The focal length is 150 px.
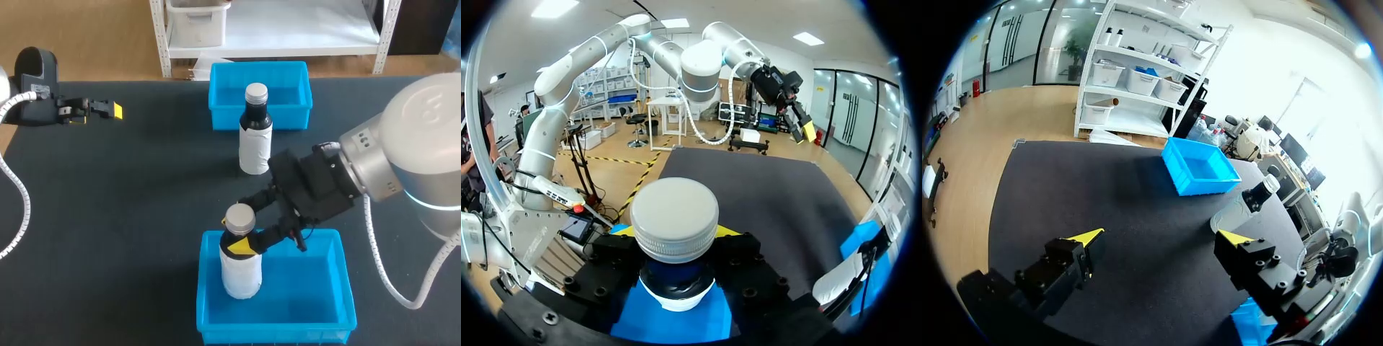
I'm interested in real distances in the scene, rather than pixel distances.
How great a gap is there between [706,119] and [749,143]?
1.812m

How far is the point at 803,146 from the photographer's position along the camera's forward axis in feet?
8.792

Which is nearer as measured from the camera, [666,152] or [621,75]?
[666,152]

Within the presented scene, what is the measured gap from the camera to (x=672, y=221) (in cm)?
6.8

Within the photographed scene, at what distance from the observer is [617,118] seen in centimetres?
385.2

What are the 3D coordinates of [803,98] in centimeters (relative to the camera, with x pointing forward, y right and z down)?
(314.6, 360.9, -209.7)

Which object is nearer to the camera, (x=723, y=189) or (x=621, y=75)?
(x=723, y=189)

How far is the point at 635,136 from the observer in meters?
2.707

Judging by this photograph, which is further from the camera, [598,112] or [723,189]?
[598,112]

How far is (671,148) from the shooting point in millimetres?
2275

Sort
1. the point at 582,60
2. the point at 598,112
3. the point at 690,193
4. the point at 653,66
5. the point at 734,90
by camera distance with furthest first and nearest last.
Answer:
the point at 598,112, the point at 653,66, the point at 734,90, the point at 582,60, the point at 690,193

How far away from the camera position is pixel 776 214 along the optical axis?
12.06 inches

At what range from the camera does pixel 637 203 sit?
0.074 metres

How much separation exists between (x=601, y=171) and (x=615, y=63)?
11.612 feet

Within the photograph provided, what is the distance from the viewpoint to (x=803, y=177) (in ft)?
1.431

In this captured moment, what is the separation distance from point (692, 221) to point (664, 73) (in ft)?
14.029

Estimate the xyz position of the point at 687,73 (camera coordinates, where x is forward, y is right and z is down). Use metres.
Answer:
(0.302, 0.010, -0.218)

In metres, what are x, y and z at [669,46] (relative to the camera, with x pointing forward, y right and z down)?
(0.361, -0.043, -0.382)

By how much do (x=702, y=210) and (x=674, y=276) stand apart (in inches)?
1.81

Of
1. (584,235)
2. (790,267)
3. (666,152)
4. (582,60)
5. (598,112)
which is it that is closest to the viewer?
(790,267)

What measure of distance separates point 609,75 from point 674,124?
2.555 metres

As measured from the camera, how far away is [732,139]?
7.615 ft

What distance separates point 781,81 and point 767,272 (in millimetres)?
339
